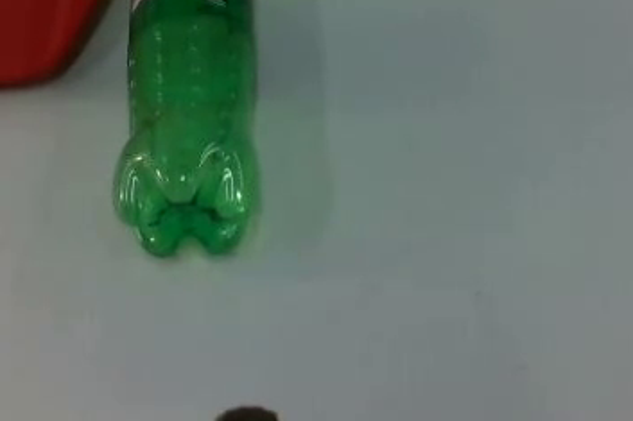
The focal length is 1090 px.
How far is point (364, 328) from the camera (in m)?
0.455
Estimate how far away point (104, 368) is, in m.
0.447
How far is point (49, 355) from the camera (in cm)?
45.1
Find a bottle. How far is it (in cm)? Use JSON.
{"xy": [189, 171], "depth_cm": 45.0}
